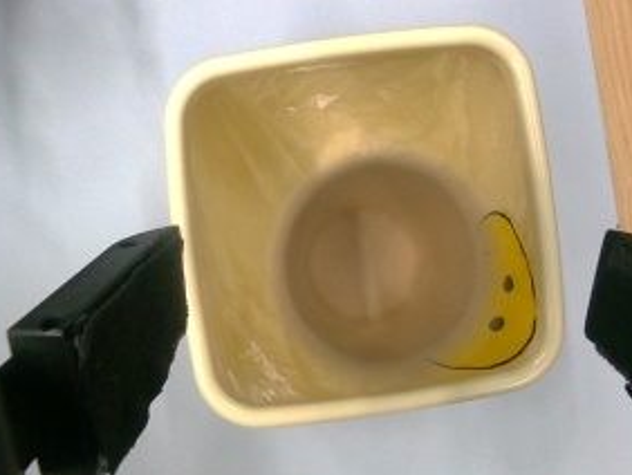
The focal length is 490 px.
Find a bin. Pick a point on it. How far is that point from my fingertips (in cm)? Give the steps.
Where the fingertips would meet: at (376, 258), depth ≈ 11.2 cm
Bin: at (200, 240), depth ≈ 20.9 cm
Ahead = object depth − fingertip depth = 20.9 − 11.2 = 9.7 cm
Right of the fingertips ≈ -6.8 cm
Down from the fingertips ≈ -0.2 cm
Total distance = √(ahead² + right² + down²) = √(9.7² + (-6.8)² + (-0.2)²) = 11.8 cm
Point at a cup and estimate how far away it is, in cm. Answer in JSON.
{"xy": [377, 256], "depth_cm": 33.8}
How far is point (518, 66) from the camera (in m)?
0.201
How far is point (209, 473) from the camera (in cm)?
34.0
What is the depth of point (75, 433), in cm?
6.4
